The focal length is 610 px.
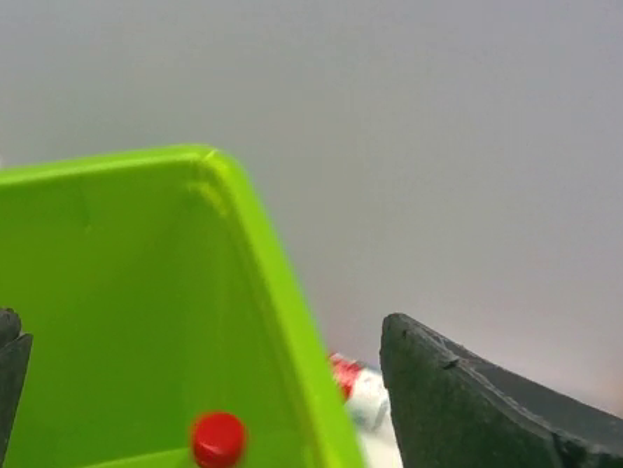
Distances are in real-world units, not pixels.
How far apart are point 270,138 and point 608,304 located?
37.1 cm

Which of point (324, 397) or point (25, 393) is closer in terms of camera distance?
point (324, 397)

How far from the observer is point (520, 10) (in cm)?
46.3

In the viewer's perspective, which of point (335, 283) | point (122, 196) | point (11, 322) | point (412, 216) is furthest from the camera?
point (335, 283)

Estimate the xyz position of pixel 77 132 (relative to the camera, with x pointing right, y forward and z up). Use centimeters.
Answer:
(-22.6, 56.2, 9.8)

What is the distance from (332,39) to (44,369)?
0.36 metres

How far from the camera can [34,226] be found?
16.16 inches

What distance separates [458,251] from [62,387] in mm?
390

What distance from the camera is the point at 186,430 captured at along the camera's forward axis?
542 millimetres

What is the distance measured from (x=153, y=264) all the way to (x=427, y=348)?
0.37 metres

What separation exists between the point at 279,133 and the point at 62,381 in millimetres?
287

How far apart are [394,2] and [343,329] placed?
1.231ft

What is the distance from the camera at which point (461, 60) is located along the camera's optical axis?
0.49m

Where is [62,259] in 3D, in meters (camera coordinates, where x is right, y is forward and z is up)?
(-0.186, 0.432, -0.019)

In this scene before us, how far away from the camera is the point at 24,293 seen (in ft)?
1.43

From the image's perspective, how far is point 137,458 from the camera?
0.54 meters

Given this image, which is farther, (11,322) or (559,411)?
(11,322)

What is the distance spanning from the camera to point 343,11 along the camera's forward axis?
472mm

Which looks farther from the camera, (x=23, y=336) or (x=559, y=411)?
(x=23, y=336)

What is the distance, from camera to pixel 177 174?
1.399ft

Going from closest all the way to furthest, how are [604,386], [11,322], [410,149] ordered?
[11,322], [410,149], [604,386]

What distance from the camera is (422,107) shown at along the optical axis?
0.52m

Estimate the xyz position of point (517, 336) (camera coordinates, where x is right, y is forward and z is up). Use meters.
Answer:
(0.216, 0.683, -0.111)
